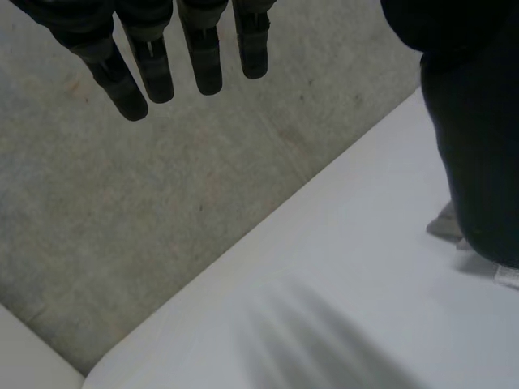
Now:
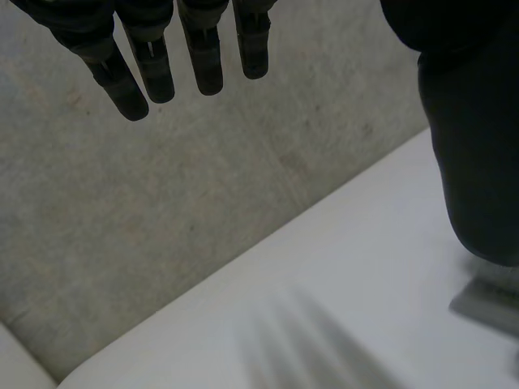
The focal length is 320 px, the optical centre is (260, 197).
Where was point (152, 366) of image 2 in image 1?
[190, 337]
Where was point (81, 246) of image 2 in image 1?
[93, 236]
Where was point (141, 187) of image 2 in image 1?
[148, 171]
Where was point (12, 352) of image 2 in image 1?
[37, 348]
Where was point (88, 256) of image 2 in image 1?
[101, 245]
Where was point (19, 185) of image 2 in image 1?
[23, 180]
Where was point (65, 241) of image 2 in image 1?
[76, 233]
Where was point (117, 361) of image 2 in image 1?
[147, 342]
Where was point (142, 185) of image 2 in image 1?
[148, 169]
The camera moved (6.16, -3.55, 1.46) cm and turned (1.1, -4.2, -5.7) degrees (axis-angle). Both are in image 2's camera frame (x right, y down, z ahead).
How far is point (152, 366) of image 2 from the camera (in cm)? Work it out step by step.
In image 1: (190, 337)
Lens distortion: small
With the camera's turn undone = (190, 337) rotated by (-1.1, 4.2, 5.7) degrees = (200, 336)
Shift in x = 200 - 152 = 48 px
Pixels from centre = 200 - 260 = -60 px
Depth = (focal length * move right - pixels from centre * move ahead) / shift = (320 * 6.16 - (-60) * 1.46) / 48 = (1971.2 - (-87.6)) / 48 = 2058.8 / 48 = 42.9 cm
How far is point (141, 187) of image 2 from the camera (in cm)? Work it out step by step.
In image 1: (148, 171)
Lens distortion: small
With the camera's turn undone = (148, 171) rotated by (-1.1, 4.2, 5.7) degrees = (177, 168)
Shift in x = 177 - 141 = 36 px
Pixels from centre = 177 - 260 = -83 px
Depth = (focal length * move right - pixels from centre * move ahead) / shift = (320 * 6.16 - (-83) * 1.46) / 36 = (1971.2 - (-121.18)) / 36 = 2092.38 / 36 = 58.1 cm
